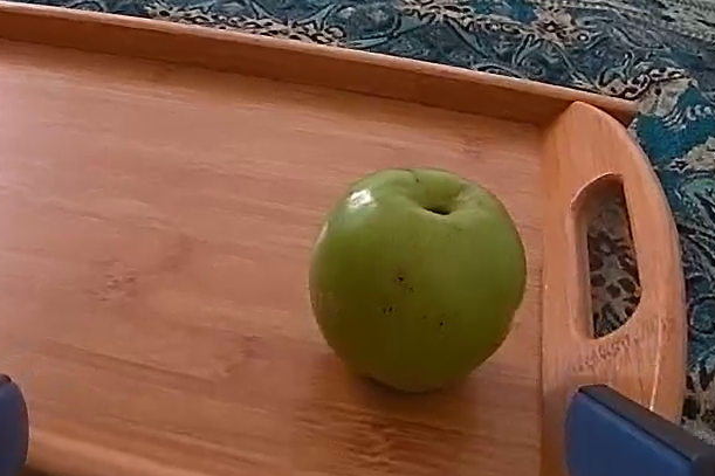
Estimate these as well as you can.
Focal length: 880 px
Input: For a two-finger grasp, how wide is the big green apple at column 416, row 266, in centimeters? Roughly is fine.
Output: 5 cm
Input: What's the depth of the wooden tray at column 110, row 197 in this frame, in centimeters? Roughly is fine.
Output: 31 cm
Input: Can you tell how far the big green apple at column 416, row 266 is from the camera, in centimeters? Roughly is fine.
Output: 21 cm
